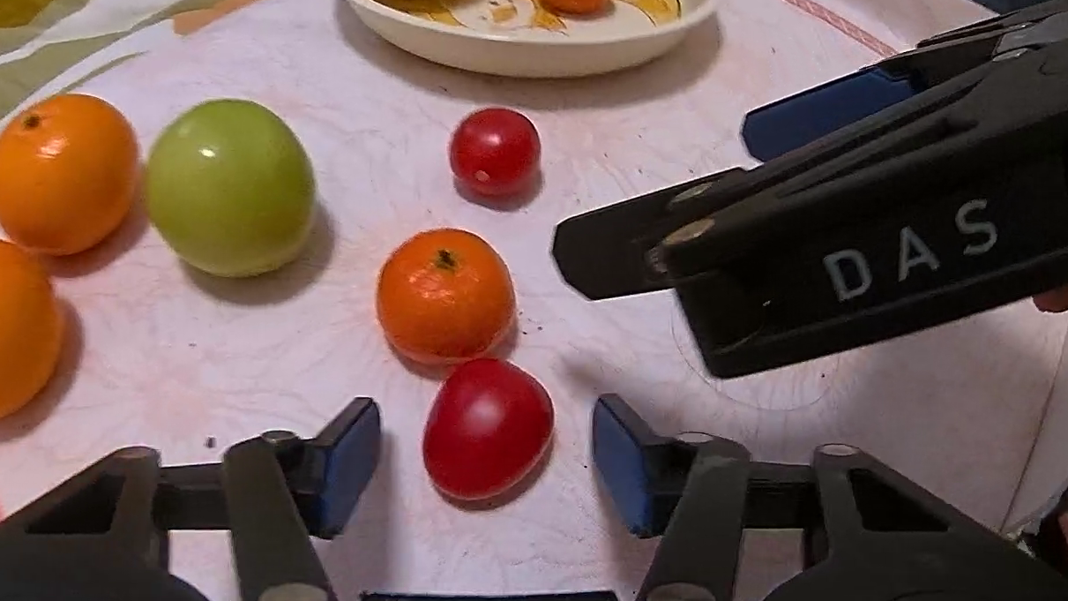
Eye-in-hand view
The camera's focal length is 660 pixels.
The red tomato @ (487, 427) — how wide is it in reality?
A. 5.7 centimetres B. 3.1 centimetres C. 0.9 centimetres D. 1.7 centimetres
B. 3.1 centimetres
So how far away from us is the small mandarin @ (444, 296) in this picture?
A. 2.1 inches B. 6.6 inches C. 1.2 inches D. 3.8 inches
B. 6.6 inches
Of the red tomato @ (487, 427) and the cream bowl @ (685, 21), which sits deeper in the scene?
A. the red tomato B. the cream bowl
B. the cream bowl
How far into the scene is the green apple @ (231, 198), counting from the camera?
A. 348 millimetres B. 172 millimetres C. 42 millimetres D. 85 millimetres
B. 172 millimetres
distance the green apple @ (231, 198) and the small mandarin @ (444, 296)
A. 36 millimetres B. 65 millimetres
B. 65 millimetres
